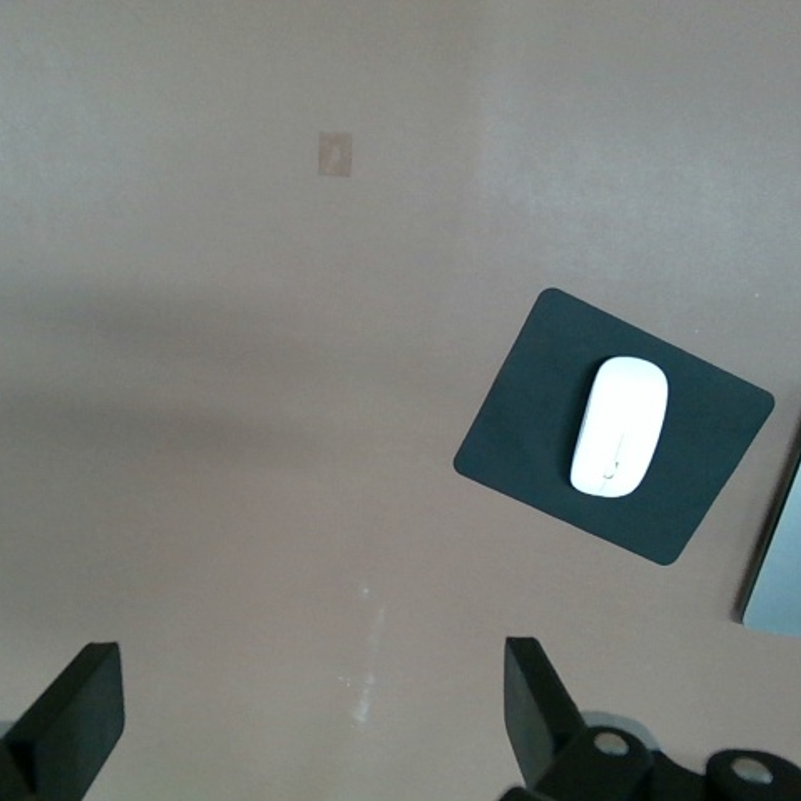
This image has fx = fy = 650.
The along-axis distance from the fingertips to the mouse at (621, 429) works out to 0.321 metres.
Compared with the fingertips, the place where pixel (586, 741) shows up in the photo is lower.
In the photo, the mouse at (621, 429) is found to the right of the gripper.
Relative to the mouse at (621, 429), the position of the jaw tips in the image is lower.
